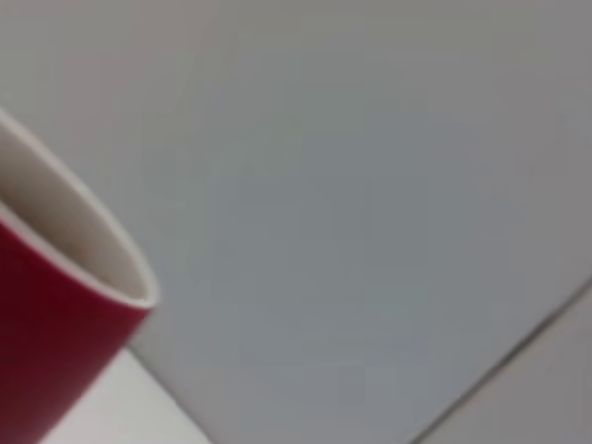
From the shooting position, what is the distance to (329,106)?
0.444 meters

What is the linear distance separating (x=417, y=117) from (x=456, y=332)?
16.2 cm

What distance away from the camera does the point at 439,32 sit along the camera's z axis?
0.428 meters

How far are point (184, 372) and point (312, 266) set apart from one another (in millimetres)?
144

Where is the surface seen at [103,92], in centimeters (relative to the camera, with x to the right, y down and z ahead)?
(-15.2, -10.3, 48.1)

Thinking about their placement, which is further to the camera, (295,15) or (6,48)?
(6,48)

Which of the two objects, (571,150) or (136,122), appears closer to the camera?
(571,150)

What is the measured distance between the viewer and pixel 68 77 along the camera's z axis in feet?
1.592

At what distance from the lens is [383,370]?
468 mm

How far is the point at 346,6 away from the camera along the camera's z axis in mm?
435

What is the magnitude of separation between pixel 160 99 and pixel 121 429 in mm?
245

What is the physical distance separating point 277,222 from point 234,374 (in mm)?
134

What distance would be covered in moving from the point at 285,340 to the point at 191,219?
0.123 metres

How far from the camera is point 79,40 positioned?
0.478 m

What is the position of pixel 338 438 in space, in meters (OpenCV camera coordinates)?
(0.034, 0.174, 0.480)

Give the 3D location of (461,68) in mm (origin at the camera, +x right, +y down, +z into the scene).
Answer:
(118, -109, 426)

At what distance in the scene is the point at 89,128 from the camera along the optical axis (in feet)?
1.601

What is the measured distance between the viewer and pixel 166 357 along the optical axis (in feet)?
1.657

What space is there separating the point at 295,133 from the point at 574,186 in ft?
0.661

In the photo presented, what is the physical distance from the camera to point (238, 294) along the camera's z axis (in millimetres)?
481
